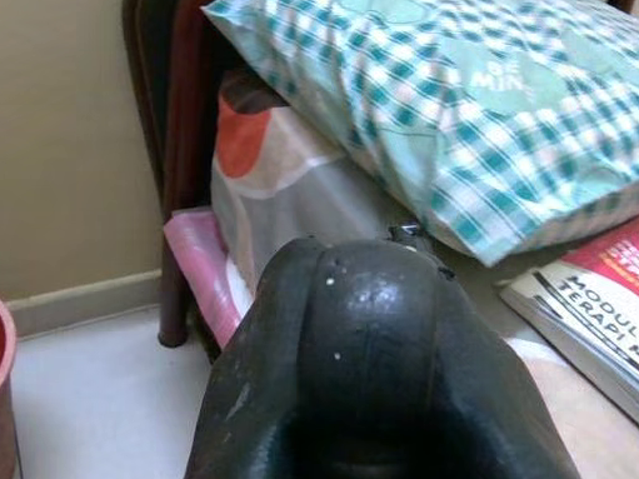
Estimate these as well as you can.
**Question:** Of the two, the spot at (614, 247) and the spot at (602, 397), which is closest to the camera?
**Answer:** the spot at (602, 397)

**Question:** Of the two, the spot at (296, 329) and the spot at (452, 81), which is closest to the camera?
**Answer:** the spot at (296, 329)

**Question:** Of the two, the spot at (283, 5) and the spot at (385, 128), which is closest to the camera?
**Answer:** the spot at (385, 128)

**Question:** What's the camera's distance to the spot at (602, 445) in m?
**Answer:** 0.302 meters

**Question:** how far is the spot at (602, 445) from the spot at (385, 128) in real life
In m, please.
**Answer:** 0.240 meters

